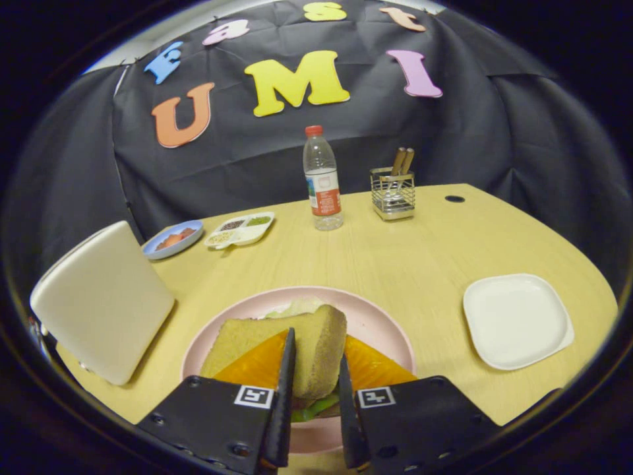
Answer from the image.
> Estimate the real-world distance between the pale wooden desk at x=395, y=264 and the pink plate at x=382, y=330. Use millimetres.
137 millimetres
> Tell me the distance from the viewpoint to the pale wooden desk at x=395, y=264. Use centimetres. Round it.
28 centimetres
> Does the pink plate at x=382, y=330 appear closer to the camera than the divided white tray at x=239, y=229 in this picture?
yes
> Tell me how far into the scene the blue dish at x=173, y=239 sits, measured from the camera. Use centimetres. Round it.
50 centimetres
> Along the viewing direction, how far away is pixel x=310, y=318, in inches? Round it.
5 inches
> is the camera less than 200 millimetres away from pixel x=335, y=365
yes
